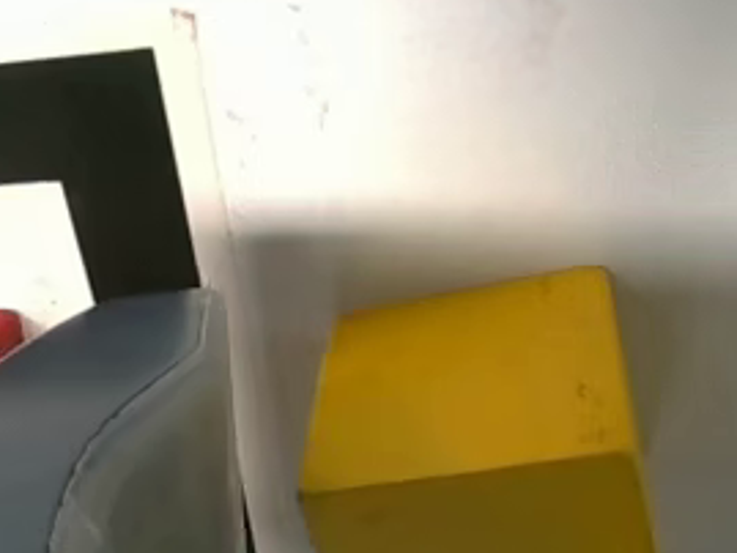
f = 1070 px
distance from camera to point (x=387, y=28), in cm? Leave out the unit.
14.1
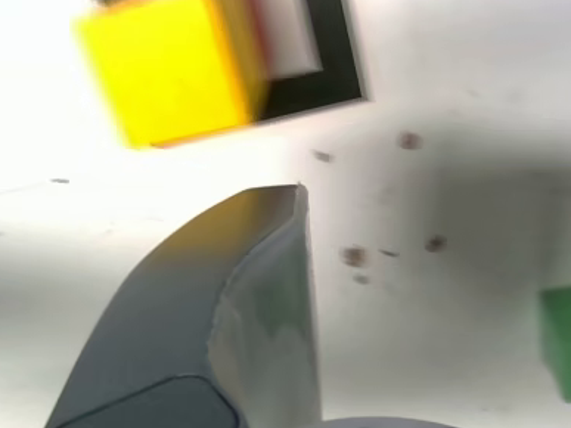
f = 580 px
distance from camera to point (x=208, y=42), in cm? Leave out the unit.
15.7
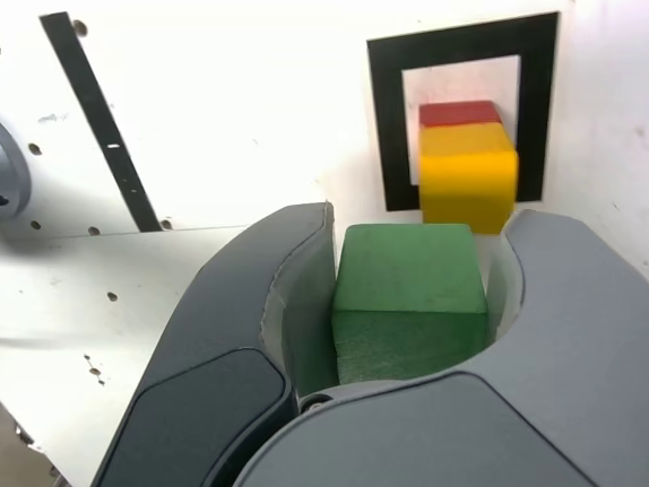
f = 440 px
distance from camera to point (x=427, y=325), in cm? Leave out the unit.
11.0
